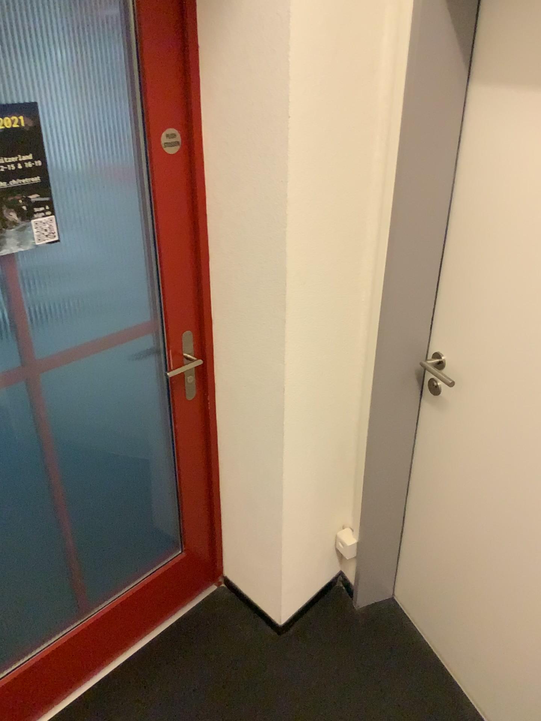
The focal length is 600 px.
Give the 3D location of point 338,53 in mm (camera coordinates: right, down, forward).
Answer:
(152, -663, 1322)

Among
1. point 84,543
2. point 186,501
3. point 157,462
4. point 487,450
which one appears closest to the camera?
point 487,450

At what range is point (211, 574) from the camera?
2.19m

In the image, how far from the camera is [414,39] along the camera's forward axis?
1305 mm

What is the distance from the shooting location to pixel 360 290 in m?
1.70

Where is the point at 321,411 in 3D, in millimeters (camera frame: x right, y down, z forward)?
(154, 174, 1771)

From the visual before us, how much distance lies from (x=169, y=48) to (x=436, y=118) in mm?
647

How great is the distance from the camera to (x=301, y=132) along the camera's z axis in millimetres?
1338

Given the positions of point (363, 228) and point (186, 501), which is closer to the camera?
point (363, 228)

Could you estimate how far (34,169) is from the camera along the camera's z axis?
1271mm

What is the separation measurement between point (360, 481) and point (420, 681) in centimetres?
66

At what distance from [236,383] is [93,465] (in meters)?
0.47

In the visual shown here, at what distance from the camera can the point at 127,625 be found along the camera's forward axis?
1.97 meters

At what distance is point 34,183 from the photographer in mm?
1280

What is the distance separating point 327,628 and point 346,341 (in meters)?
1.05

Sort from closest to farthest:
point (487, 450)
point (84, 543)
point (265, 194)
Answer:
point (265, 194) → point (487, 450) → point (84, 543)

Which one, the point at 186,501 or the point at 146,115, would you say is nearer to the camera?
the point at 146,115

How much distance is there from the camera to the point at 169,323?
172cm

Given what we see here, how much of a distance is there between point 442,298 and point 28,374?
109 cm

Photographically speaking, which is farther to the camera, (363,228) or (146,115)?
(363,228)

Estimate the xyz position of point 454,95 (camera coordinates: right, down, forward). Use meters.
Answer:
(0.43, -0.60, 1.40)

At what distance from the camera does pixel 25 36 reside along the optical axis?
5.05ft

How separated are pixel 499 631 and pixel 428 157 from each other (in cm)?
128
